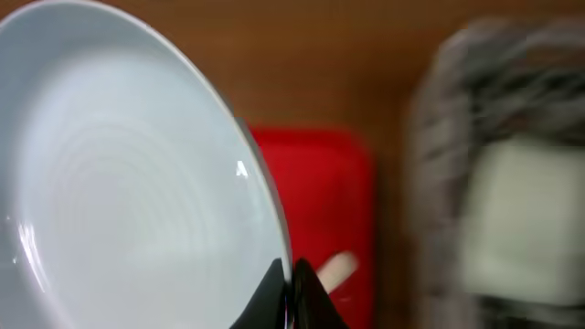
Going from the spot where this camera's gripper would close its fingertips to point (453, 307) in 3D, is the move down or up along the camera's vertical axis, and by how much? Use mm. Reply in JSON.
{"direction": "down", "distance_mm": 57}

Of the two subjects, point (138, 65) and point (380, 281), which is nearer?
point (138, 65)

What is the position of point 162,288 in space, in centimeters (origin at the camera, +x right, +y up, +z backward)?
(-5.6, -5.5, -13.1)

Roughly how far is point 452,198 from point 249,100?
0.838ft

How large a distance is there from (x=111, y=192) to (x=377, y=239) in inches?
9.58

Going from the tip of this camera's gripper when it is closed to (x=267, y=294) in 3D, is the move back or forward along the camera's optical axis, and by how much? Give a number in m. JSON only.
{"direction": "back", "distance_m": 0.027}

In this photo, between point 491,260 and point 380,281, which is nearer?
point 491,260

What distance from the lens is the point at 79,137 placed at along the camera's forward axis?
0.141 meters

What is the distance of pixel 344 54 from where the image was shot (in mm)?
376

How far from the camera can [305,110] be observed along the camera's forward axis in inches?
14.05

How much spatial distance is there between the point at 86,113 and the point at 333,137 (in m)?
0.249

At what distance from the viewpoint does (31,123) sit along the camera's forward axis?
14.6 cm

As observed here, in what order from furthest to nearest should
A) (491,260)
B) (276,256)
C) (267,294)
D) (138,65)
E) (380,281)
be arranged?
(380,281) > (491,260) > (138,65) > (276,256) > (267,294)

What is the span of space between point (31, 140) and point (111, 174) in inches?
2.01

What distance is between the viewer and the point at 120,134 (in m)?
0.133

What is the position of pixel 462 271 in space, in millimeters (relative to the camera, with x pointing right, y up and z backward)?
(113, -71, -193)

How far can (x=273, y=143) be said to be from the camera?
34.5cm

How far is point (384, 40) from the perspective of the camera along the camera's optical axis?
375 millimetres

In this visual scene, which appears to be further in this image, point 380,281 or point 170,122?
point 380,281

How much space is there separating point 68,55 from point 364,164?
0.267 metres

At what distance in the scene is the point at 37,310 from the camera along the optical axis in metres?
0.148

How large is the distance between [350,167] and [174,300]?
0.769 ft

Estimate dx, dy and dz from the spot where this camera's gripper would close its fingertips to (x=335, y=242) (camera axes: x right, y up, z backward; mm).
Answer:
(46, -45, -206)

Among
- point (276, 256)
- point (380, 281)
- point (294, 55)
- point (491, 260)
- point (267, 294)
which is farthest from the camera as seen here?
point (294, 55)

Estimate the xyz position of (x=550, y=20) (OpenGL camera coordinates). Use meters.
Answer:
(0.313, 0.172, -0.352)

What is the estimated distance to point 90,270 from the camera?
14.3cm

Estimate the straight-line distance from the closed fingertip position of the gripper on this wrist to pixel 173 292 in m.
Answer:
0.065
